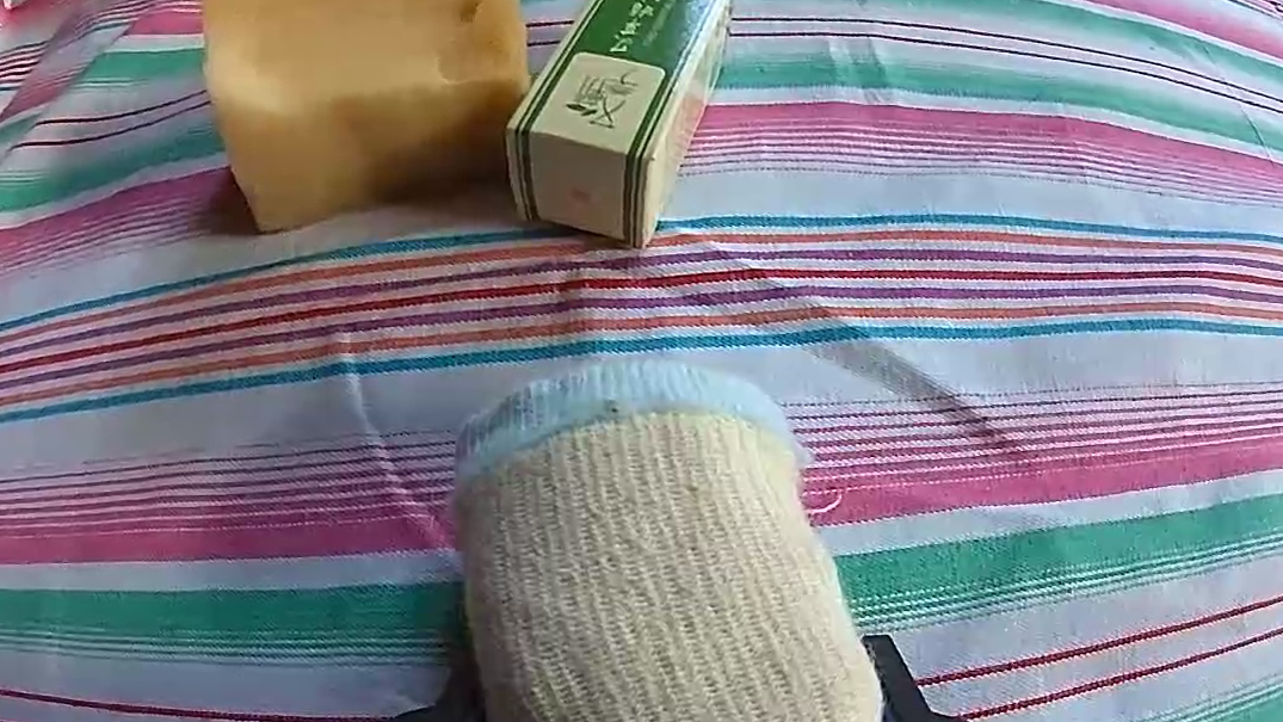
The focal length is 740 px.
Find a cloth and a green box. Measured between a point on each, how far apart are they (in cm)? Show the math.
Cloth: pixel (673, 667), depth ≈ 8.8 cm
Green box: pixel (600, 129), depth ≈ 13.0 cm
Offset in the image plane ≈ 8.9 cm
Depth offset = 13.0 - 8.8 = 4.2 cm
Total distance = sqrt(offset in the image plane^2 + depth offset^2) = sqrt(8.9^2 + 4.2^2) = 9.8 cm
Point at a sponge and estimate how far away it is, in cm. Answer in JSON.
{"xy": [362, 80], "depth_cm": 12.3}
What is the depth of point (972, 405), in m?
0.143
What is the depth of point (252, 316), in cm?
14.8
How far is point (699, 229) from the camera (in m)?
0.157
